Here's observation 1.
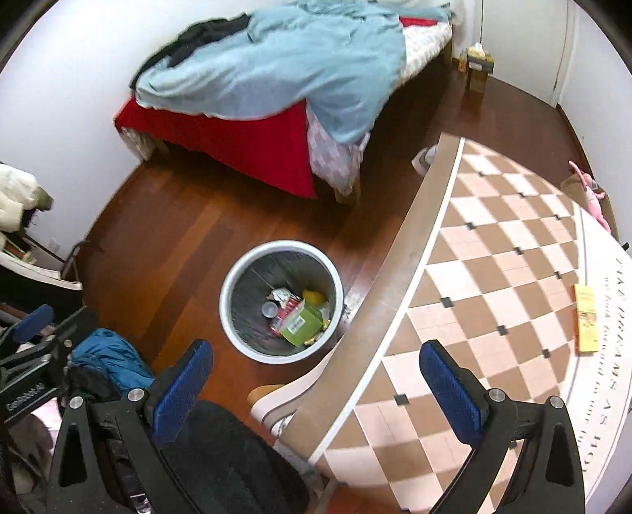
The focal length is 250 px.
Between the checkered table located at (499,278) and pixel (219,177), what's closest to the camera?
checkered table located at (499,278)
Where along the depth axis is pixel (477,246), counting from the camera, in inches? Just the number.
10.6
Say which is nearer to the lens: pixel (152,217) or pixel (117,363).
pixel (117,363)
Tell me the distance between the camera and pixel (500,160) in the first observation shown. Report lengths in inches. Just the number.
13.1
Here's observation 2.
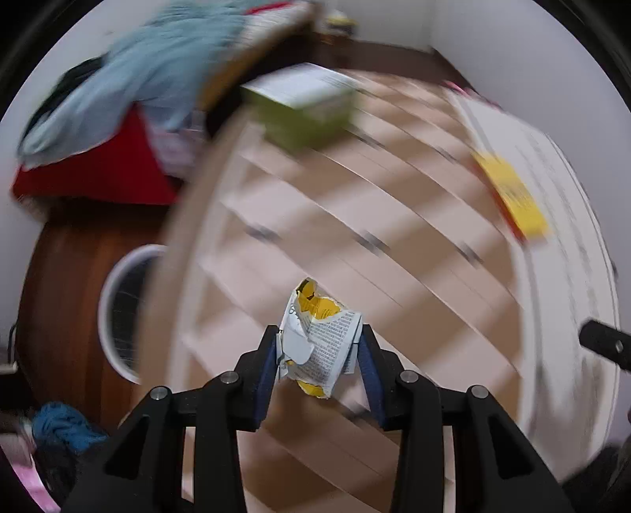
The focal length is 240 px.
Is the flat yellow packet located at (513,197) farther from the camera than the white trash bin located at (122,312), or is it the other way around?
white trash bin
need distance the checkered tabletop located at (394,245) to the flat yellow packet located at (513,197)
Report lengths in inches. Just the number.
5.6
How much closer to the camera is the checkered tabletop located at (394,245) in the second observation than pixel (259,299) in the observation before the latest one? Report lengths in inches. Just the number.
16.8
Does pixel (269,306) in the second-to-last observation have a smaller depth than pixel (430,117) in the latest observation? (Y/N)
N
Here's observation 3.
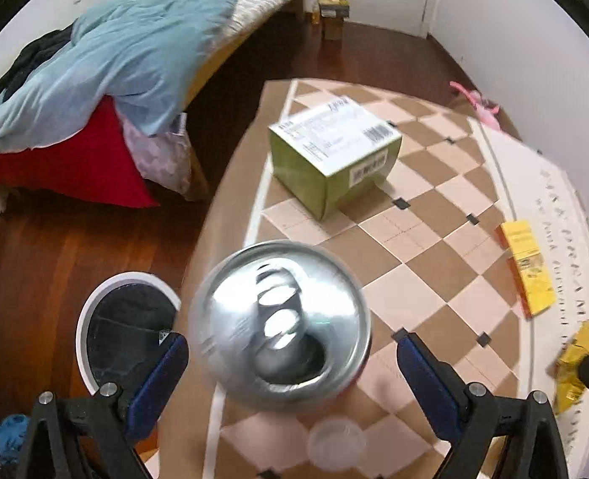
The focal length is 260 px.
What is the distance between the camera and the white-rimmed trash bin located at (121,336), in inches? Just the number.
16.1
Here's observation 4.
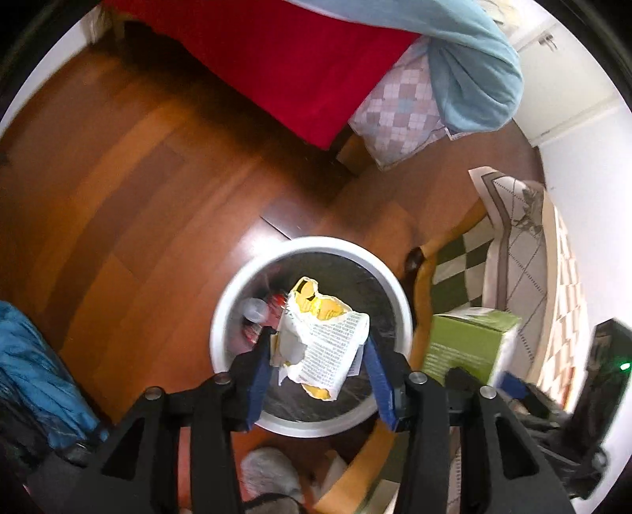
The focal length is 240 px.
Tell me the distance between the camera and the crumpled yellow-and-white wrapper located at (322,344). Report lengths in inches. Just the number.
4.2
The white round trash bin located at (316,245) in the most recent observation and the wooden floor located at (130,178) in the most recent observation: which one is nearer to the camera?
white round trash bin
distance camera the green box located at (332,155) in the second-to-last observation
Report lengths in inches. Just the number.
6.7
